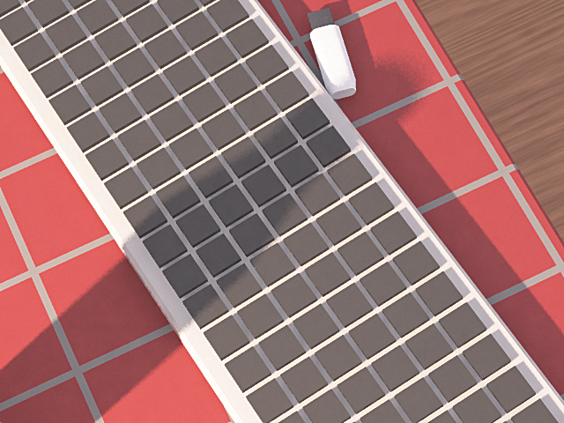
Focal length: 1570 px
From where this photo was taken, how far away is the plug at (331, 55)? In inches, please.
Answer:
about 31.7 inches
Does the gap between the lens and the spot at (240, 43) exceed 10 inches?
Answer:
yes
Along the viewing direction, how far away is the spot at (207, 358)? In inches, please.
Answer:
about 29.0 inches
